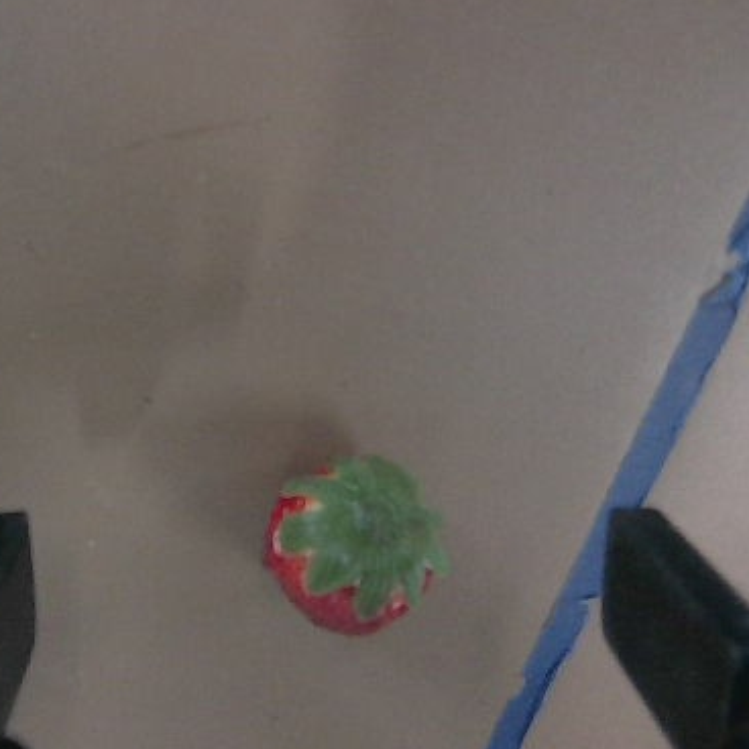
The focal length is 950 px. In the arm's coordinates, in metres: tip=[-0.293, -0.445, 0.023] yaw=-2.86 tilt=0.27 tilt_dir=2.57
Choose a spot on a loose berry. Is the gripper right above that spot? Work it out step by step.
Loose berry: pixel (357, 546)
Spot straight below the gripper: (305, 509)
Offset right in the image: about 0.009 m
Offset up in the image: about -0.005 m
Image right, in the arm's axes = (cos(yaw), sin(yaw)) = (cos(-2.86), sin(-2.86)) = (-0.961, -0.278)
Image up, in the arm's axes = (-sin(yaw), cos(yaw)) = (0.278, -0.961)
Move = offset right * image right + offset up * image up = 0.009 * (-0.961, -0.278) + (-0.005) * (0.278, -0.961) = (-0.010, 0.002) m
New position = tip + move = (-0.293, -0.445) + (-0.010, 0.002) = (-0.303, -0.443) m
Length of the move = sqrt((-0.010)^2 + 0.002^2) = 0.010 m
Lined up (within 0.02 m)? 0.010 < 0.02, so yes
